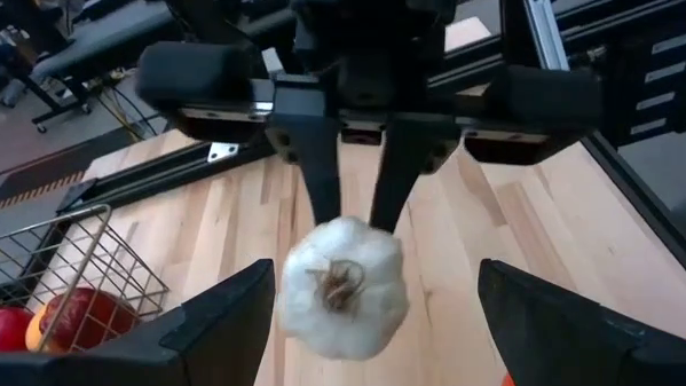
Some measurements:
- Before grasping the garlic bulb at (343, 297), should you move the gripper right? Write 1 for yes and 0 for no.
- 0
